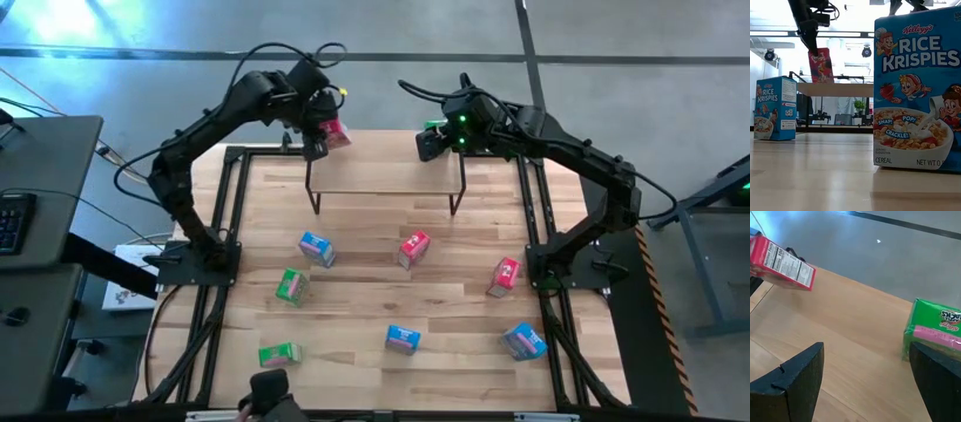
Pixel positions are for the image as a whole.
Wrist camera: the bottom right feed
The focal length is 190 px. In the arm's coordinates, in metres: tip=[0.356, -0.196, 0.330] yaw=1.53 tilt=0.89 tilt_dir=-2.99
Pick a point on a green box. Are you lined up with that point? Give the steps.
Green box: at (946, 330)
Where the gripper would land, going straight down: (889, 392)
Offset right in the picture ≈ 0.062 m
Offset up in the picture ≈ 0.036 m
Picture right, in the arm's axes = (cos(yaw), sin(yaw)) = (cos(1.53), sin(1.53)) = (0.041, 0.999)
Picture up, in the arm's axes = (-sin(yaw), cos(yaw)) = (-0.999, 0.041)
Move = offset right × picture right + offset up × picture up = 0.062 × (0.041, 0.999) + 0.036 × (-0.999, 0.041) = (-0.033, 0.063) m
New position = tip + move = (0.356, -0.196) + (-0.033, 0.063) = (0.323, -0.133) m
Distance to move = √((-0.033)² + 0.063²) = 0.071 m
Lined up (within 0.02 m)? 0.071 ≥ 0.02, so no
